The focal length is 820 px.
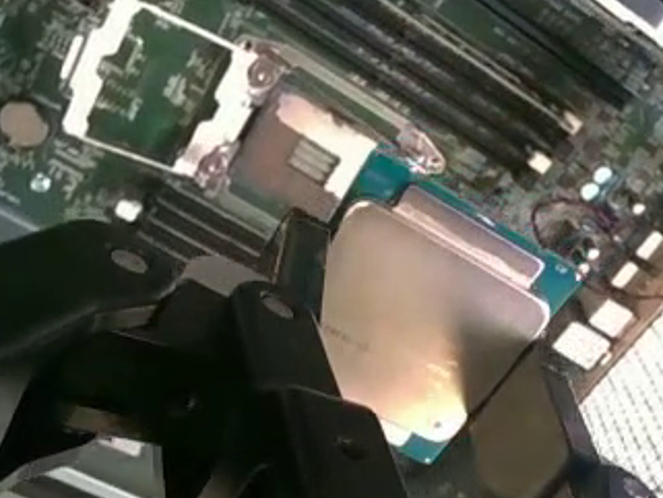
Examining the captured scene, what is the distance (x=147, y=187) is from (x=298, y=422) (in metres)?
0.31

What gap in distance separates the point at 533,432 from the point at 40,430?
0.257 ft

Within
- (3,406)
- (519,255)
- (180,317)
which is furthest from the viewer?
(519,255)

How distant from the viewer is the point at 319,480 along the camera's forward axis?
0.254 ft

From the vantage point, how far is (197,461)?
101 millimetres

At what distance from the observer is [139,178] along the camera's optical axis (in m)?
0.38

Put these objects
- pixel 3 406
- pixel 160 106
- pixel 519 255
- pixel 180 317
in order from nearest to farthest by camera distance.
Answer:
1. pixel 3 406
2. pixel 180 317
3. pixel 519 255
4. pixel 160 106

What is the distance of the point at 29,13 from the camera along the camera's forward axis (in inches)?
13.95

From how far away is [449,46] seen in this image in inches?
13.66

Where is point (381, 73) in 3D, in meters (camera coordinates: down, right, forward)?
(-0.073, 0.021, 0.352)

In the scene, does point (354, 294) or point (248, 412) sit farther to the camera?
point (354, 294)

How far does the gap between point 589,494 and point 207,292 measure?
61 mm

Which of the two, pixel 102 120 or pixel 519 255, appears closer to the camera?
pixel 519 255

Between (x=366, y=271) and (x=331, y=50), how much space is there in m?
0.23

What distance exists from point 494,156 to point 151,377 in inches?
11.17

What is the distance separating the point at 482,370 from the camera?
14.9 centimetres

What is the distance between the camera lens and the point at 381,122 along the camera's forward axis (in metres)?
0.36

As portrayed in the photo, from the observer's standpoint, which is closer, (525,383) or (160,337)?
(160,337)

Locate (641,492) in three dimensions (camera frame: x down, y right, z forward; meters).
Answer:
(0.035, 0.045, 0.112)

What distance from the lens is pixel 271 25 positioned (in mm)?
350

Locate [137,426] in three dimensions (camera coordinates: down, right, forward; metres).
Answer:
(0.022, -0.024, 0.101)

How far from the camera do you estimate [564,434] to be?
0.411 feet

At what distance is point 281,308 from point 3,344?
0.126 feet
